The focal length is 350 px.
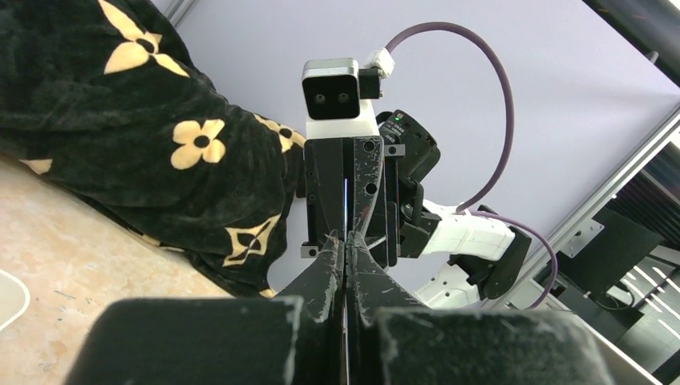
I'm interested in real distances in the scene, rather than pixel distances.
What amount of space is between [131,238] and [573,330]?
689mm

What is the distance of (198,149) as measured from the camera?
0.60 m

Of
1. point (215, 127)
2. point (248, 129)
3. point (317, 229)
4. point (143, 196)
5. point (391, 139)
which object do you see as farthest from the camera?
point (248, 129)

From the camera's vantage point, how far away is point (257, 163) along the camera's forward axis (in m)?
0.68

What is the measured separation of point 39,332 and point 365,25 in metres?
0.78

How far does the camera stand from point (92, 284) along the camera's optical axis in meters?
0.47

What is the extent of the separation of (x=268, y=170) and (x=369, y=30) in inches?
15.89

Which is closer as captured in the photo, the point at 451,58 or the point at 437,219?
the point at 437,219

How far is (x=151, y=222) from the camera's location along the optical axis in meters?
0.60

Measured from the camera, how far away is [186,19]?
82.3 cm

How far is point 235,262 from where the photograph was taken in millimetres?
702

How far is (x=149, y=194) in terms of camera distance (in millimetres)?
585

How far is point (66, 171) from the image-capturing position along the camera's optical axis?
1.746 ft

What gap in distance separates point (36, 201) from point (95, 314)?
215 millimetres

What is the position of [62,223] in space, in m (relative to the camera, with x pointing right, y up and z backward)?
(-0.424, -0.046, -0.513)

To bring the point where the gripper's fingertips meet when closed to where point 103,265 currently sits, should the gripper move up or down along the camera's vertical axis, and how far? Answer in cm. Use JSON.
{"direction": "down", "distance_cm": 8.8}

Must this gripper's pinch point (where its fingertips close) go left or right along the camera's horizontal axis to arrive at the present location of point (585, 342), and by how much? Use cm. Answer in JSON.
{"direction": "right", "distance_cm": 2.1}

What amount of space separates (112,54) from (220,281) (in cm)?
42.5

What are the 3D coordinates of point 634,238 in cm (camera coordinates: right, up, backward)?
(71.1, -11.3, -84.1)

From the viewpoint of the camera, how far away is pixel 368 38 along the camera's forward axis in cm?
79.9

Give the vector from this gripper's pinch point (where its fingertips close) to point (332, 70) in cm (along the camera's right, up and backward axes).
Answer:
(-1.0, 10.9, -10.4)

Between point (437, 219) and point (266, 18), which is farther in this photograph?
point (266, 18)

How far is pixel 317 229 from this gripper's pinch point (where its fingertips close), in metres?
0.12

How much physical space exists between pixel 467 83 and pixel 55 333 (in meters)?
0.83

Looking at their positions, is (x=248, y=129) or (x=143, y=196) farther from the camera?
(x=248, y=129)

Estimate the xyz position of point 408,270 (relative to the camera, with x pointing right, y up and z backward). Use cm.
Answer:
(15.6, -19.4, -86.1)

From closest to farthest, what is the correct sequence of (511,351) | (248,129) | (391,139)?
1. (511,351)
2. (391,139)
3. (248,129)
